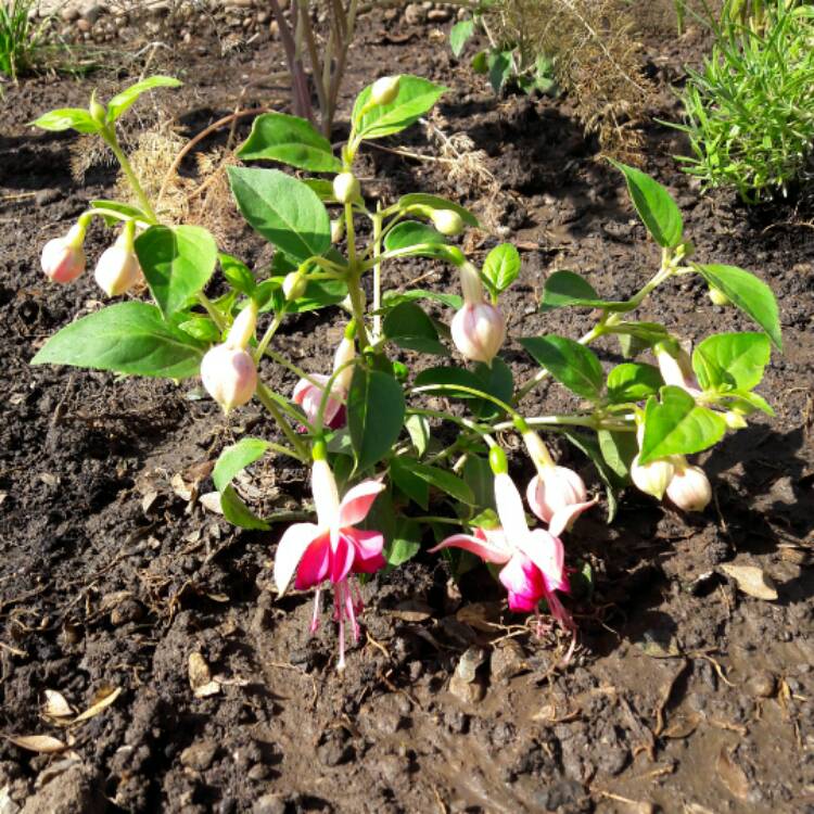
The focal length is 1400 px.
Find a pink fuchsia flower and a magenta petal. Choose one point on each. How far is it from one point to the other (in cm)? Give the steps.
Pink fuchsia flower: pixel (331, 548), depth ≈ 45.5 cm
Magenta petal: pixel (475, 547), depth ≈ 47.4 cm
Offset across the image ≈ 4.8 cm
Depth offset = 47.4 − 45.5 = 1.9 cm
Total distance = √(offset across the image² + depth offset²) = √(4.8² + 1.9²) = 5.2 cm
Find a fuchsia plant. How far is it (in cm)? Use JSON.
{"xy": [380, 347], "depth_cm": 51.6}
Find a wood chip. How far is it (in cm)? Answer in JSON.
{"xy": [751, 581], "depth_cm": 55.4}
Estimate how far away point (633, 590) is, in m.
0.563
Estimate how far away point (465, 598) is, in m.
0.563
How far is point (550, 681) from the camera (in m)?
0.531
